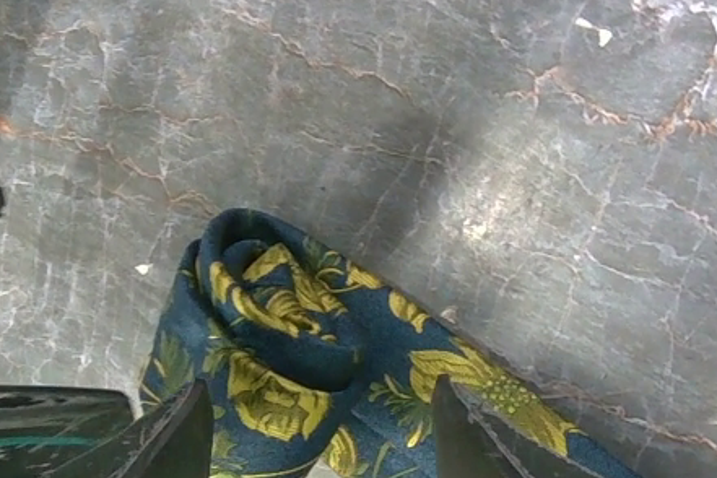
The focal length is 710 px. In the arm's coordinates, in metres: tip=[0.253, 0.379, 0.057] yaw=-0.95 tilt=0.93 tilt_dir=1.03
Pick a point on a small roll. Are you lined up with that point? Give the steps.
Small roll: pixel (269, 340)
Where the gripper would land if it went straight down: (326, 394)
Gap right in the image ≈ -0.011 m
Gap up in the image ≈ 0.012 m
Image right, in the arm's axes = (cos(yaw), sin(yaw)) = (cos(-0.95), sin(-0.95)) = (0.582, -0.813)
Image up, in the arm's axes = (-sin(yaw), cos(yaw)) = (0.813, 0.582)
Move = gap right × image right + gap up × image up = -0.011 × (0.582, -0.813) + 0.012 × (0.813, 0.582) = (0.003, 0.016) m
New position = tip + move = (0.253, 0.379) + (0.003, 0.016) = (0.256, 0.395) m
Distance to move = √(0.003² + 0.016²) = 0.016 m
Lined up (within 0.02 m)? 0.016 < 0.02, so yes
